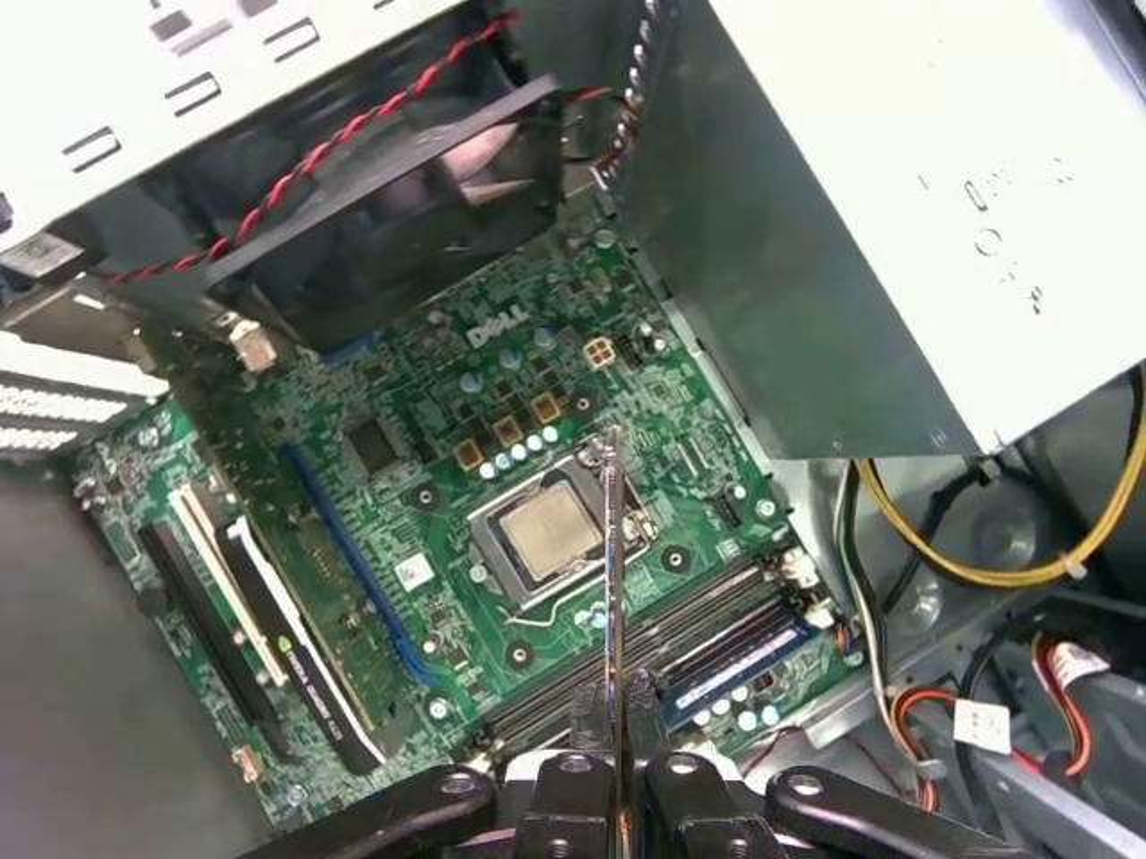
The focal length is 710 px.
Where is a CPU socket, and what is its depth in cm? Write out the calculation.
Pixel: (539, 535)
Opposite edges: (522, 484), (574, 582)
Apparent size = √((574 − 522)² + (582 − 484)²) = 111 px
Actual size ≈ 4.5 cm
Depth = focal length × actual size / apparent size = 710 × 4.5 / 111 = 28.8 cm
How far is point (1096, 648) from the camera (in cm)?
24.1
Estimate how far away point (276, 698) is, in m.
0.285
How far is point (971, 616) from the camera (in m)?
0.307
